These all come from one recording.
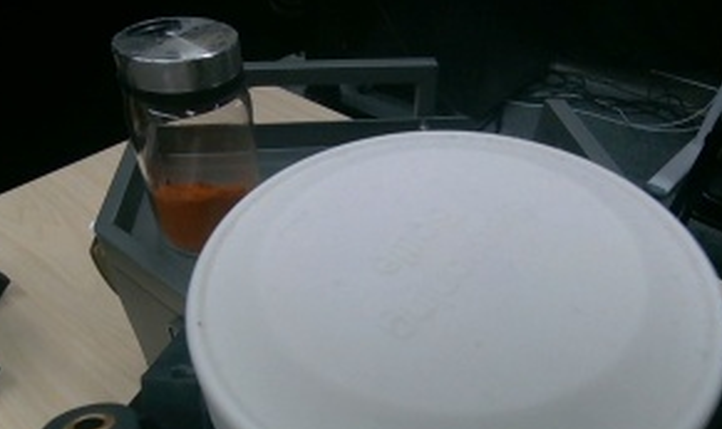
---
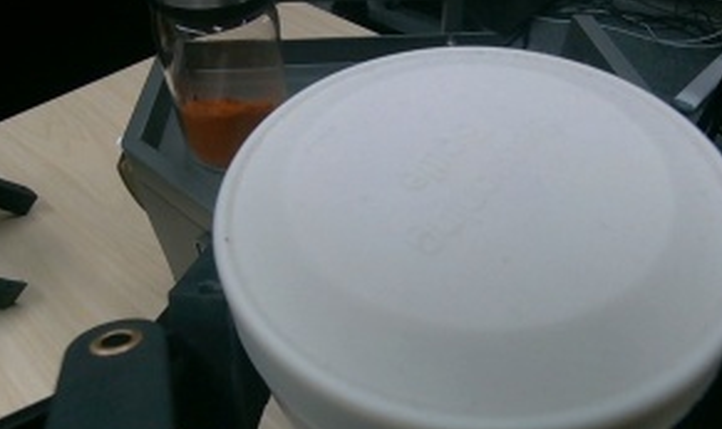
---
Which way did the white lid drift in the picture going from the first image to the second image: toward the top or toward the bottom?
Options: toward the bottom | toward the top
toward the top

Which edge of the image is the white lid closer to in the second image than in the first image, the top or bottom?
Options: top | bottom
top

